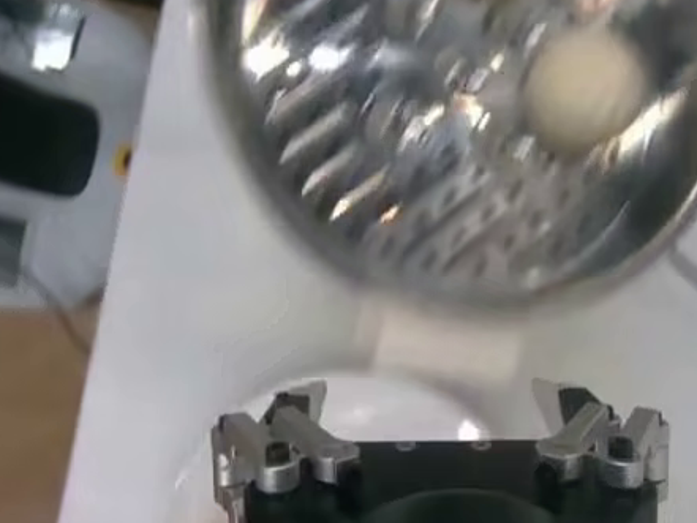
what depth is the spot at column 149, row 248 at 459 mm
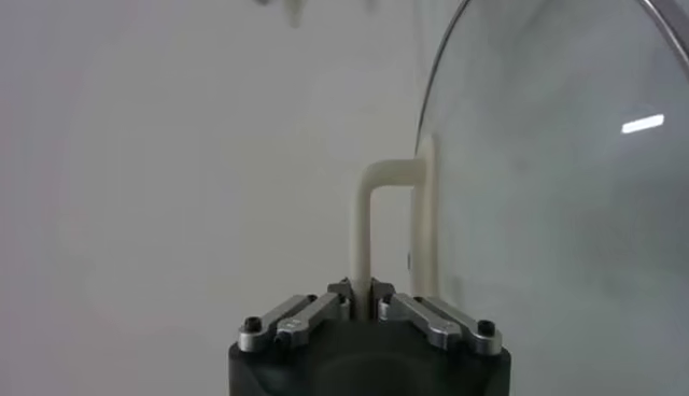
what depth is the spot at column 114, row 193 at 587 mm
